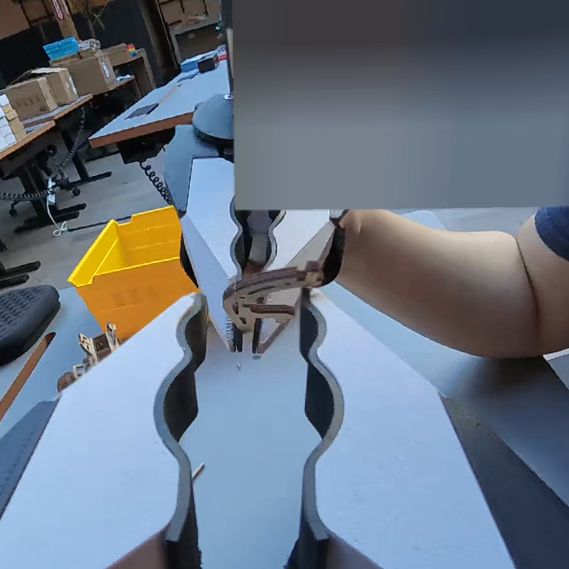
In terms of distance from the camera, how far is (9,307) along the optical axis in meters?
0.765

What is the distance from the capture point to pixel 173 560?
66 mm

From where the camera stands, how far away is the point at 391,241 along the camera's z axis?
1.257 ft

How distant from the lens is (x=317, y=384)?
100 mm

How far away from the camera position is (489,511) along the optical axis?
0.072 meters

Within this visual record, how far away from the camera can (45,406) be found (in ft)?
0.294

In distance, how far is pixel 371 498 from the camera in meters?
0.073
